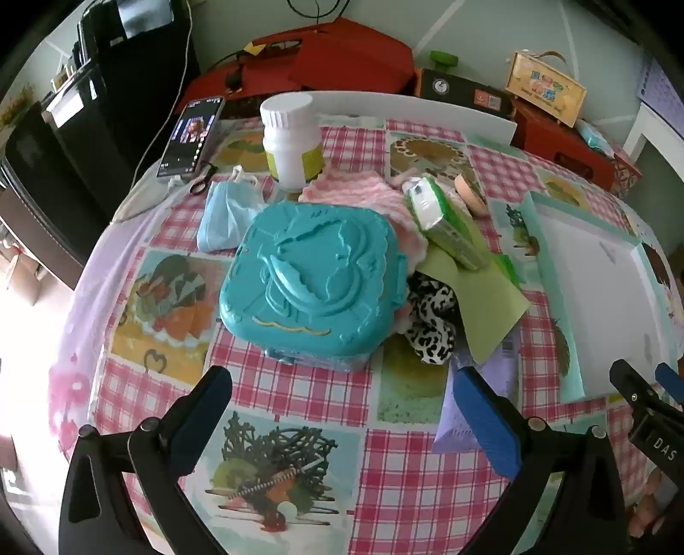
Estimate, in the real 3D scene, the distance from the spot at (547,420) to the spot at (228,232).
About 321 mm apart.

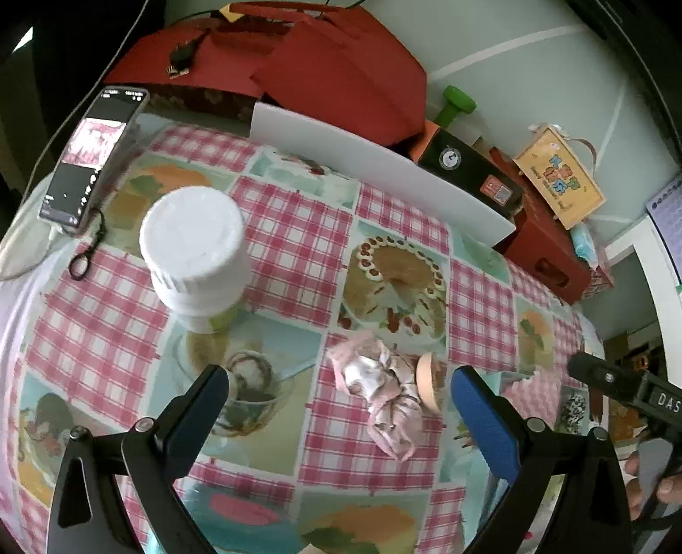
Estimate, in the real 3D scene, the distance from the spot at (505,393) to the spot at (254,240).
About 294 mm apart.

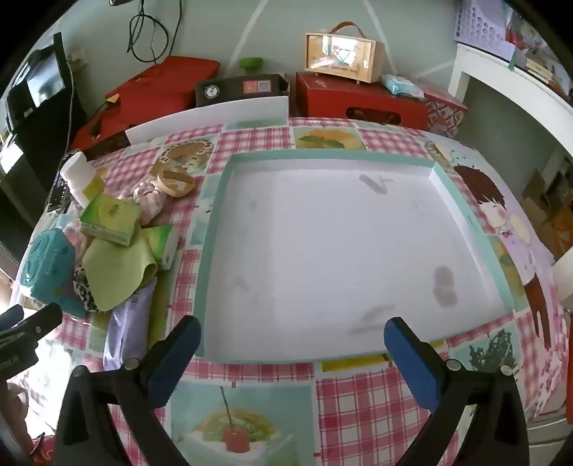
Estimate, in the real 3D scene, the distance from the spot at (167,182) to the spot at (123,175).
About 181 mm apart.

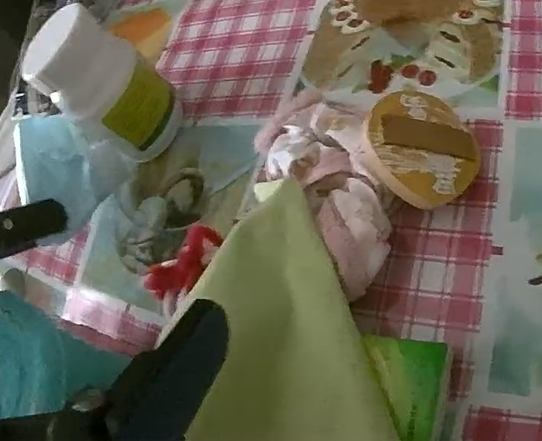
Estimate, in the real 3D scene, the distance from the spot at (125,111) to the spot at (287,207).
About 127 mm apart.

